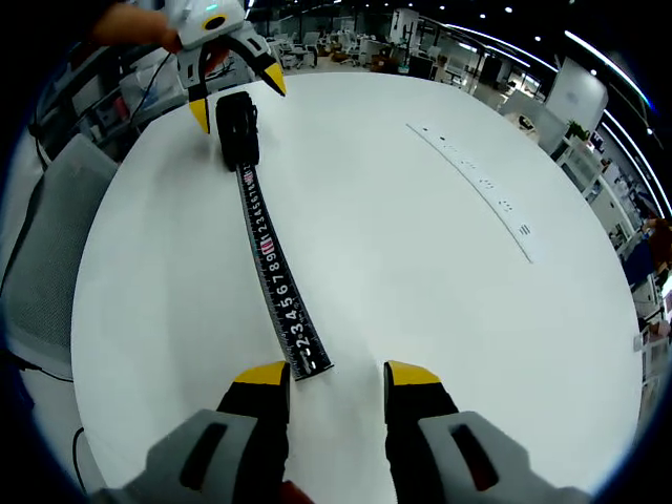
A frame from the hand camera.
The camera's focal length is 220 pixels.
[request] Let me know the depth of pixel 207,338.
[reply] 13.9 centimetres.
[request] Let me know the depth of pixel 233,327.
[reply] 14.7 centimetres.
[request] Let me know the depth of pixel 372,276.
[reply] 17.6 centimetres.
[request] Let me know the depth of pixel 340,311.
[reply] 16.0 centimetres.
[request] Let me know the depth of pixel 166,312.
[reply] 14.4 centimetres.
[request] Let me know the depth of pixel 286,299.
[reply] 14.5 centimetres.
